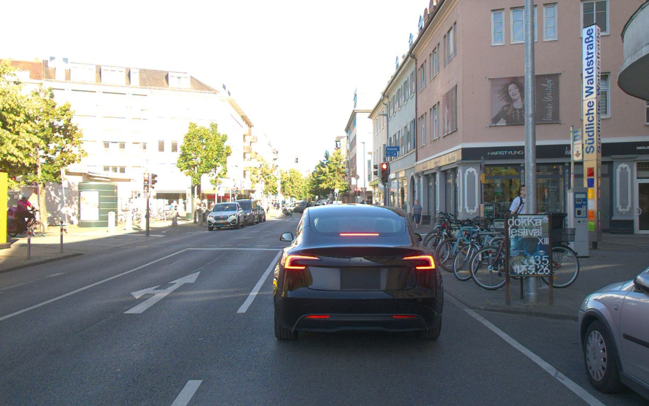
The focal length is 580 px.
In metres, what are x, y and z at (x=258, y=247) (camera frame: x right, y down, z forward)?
(-2.18, 1.39, 19.51)

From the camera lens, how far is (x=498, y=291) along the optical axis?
969cm

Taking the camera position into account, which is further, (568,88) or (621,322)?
(568,88)

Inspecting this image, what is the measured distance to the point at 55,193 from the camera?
4069 cm

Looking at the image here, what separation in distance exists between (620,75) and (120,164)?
76518 millimetres

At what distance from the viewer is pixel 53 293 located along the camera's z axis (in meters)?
10.3

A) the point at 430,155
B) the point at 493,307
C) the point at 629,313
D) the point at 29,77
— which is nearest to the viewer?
the point at 629,313

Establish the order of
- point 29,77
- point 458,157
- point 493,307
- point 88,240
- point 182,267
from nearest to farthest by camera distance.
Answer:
point 493,307, point 182,267, point 88,240, point 458,157, point 29,77

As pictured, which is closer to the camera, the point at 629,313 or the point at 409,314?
the point at 629,313

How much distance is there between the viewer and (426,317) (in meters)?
5.71

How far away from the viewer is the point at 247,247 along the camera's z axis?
19561 millimetres

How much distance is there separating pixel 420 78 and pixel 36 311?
108 feet

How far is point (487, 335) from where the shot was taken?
6.59 meters

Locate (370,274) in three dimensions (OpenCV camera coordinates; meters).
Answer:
(0.45, 0.67, 5.72)

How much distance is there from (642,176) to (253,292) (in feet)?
72.4

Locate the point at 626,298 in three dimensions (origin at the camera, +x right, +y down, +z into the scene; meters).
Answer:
(2.32, 0.70, 4.44)

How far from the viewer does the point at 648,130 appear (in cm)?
2462

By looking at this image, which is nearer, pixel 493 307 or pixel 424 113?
pixel 493 307

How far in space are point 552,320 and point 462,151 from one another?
20346 mm

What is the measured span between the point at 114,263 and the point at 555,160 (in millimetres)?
19218

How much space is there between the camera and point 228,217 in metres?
34.5

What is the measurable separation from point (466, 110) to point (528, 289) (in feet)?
64.2

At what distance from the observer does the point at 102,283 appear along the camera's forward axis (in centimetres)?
1156
